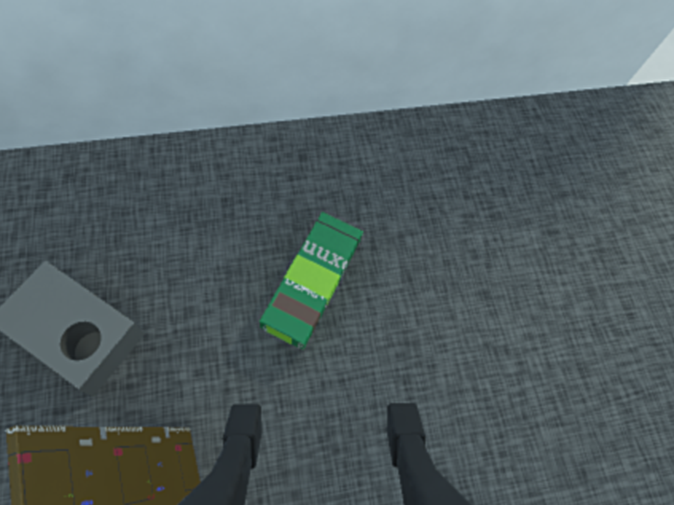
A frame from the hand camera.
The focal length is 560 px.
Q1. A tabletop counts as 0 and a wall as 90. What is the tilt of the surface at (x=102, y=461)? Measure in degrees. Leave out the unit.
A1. 74

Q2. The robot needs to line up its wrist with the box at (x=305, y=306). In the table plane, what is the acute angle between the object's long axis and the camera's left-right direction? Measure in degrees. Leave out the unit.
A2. 64

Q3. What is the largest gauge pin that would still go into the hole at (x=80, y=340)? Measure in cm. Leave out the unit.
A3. 3

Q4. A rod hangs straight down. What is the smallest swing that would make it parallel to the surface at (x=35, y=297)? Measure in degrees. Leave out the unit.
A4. 90

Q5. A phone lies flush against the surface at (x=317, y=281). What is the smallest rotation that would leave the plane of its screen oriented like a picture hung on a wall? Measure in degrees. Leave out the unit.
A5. 90

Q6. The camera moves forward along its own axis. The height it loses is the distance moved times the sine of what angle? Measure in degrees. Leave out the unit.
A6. 67

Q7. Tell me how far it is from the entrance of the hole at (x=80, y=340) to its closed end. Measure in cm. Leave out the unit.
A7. 3

